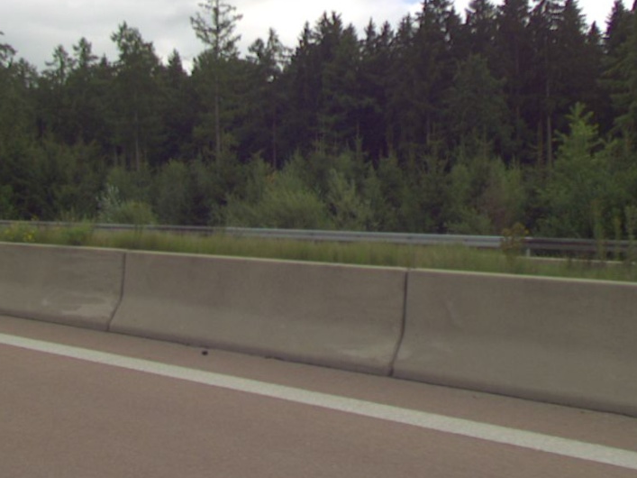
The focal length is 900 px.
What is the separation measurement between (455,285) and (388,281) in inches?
22.8

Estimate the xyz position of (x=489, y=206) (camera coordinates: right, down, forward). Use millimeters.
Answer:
(9355, -1746, 49997)

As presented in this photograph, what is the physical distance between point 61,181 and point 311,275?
7094cm

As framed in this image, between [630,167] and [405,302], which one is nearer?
[405,302]

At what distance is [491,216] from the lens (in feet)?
152

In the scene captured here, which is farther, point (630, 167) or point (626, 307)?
point (630, 167)

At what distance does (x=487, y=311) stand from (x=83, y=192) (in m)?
72.5

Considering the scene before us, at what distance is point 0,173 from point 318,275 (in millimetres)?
75591

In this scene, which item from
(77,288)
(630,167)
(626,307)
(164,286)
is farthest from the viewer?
(630,167)

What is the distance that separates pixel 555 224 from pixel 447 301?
36.7 metres

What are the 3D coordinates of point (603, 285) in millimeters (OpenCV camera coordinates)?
(1904, 294, 6176)

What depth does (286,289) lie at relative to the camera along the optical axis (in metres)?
7.89

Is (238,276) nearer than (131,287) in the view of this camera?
Yes

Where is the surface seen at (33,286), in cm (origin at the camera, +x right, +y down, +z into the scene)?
(-329, 53, 1027)

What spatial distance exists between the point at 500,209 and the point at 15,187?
44787 millimetres

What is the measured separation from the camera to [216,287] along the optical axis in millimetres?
8420

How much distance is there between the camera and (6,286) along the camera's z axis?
34.9 ft

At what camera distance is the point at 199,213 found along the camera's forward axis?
6005 cm

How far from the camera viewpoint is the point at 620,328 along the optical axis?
6083mm

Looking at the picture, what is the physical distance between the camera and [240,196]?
5849 cm

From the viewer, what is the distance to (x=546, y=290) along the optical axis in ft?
20.9

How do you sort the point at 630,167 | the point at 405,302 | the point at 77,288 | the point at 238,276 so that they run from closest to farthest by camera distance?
the point at 405,302
the point at 238,276
the point at 77,288
the point at 630,167

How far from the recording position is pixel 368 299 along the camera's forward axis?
7289 millimetres
